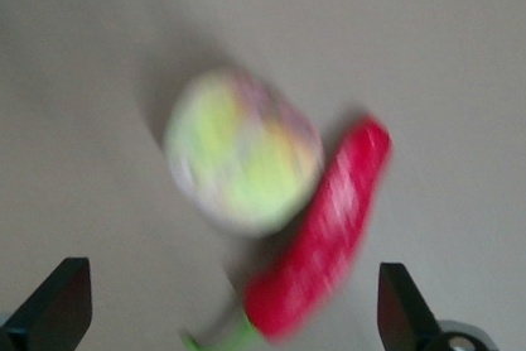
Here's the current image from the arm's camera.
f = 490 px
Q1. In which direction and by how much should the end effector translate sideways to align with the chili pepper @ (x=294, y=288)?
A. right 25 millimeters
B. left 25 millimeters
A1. A

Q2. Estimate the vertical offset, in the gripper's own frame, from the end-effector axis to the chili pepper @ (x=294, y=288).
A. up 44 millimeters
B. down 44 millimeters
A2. B

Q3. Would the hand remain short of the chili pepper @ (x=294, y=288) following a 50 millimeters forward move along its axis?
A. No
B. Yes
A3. B

